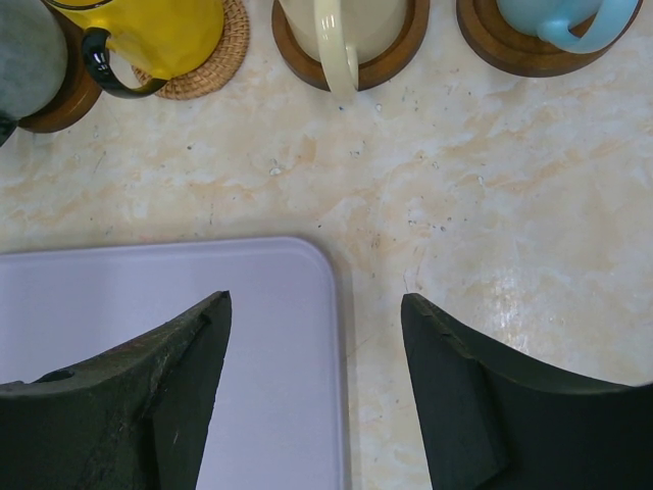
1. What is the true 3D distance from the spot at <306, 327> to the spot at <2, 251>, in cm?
26.0 centimeters
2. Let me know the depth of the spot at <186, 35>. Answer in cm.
25.8 centimeters
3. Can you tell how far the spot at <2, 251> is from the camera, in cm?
32.1 centimeters
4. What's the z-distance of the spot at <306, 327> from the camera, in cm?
26.6 centimeters
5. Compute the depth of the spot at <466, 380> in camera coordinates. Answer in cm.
8.5 centimeters
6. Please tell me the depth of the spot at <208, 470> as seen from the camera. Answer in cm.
27.0 centimeters
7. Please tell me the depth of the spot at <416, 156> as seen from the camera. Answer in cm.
26.6 centimeters
